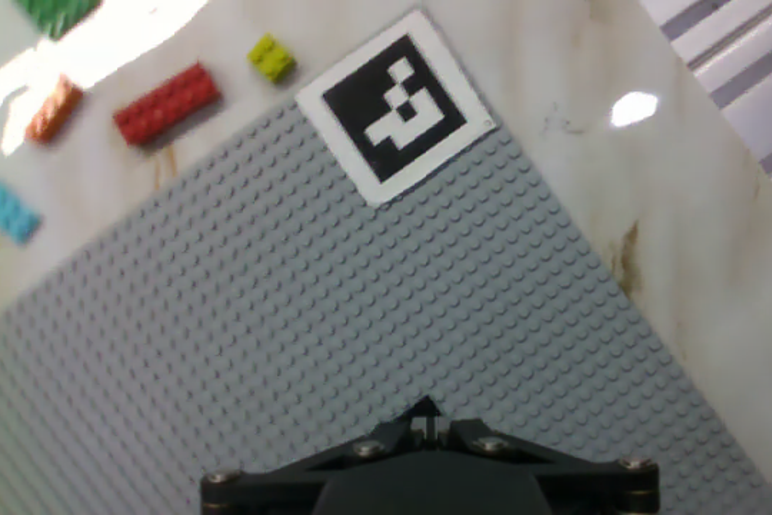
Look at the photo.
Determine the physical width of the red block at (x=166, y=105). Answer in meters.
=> It's about 0.019 meters across.
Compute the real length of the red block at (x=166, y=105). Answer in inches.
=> close to 2.0 inches
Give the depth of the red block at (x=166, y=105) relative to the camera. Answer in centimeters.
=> 30.2 centimeters.
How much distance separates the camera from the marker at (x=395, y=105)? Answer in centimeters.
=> Estimated at 30.3 centimeters.
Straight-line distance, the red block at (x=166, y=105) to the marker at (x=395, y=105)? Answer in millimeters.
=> The distance is about 106 millimeters.
